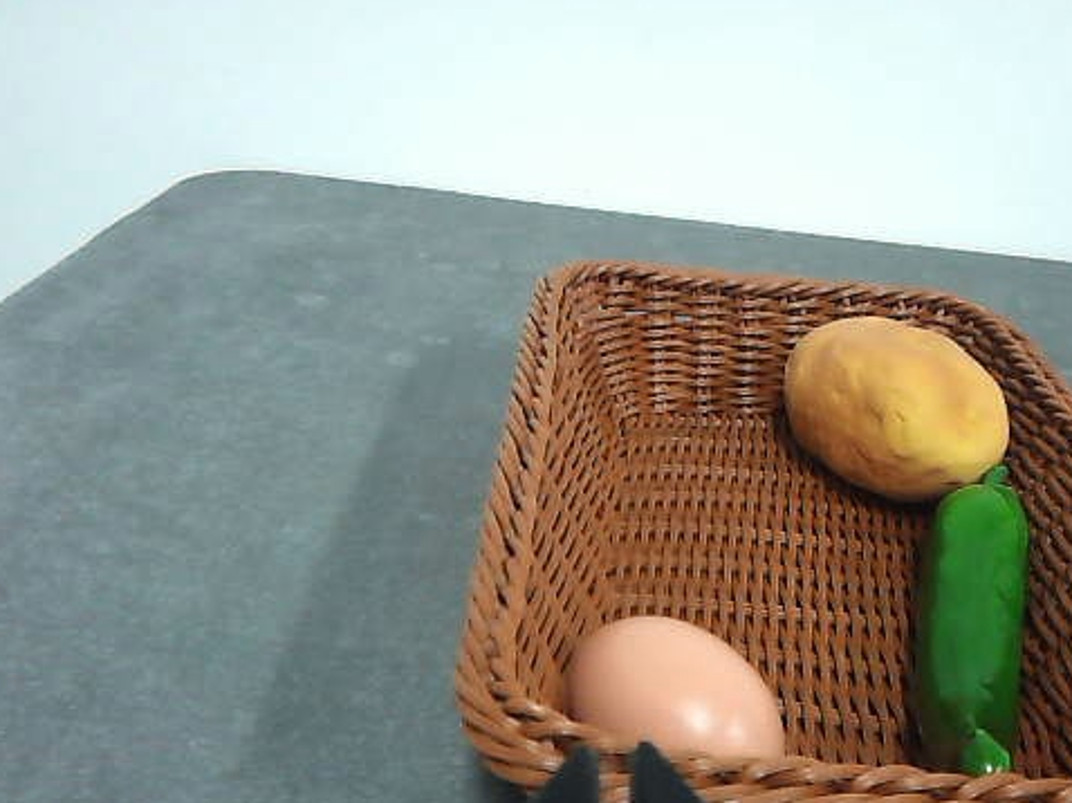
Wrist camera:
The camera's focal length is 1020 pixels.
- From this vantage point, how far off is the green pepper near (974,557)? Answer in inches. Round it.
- 12 in
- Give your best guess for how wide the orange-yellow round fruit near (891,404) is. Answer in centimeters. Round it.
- 8 cm
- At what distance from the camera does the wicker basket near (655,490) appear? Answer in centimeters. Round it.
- 38 cm
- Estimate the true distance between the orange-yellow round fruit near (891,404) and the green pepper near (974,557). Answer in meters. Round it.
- 0.07 m
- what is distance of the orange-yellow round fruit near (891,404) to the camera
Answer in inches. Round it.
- 14 in
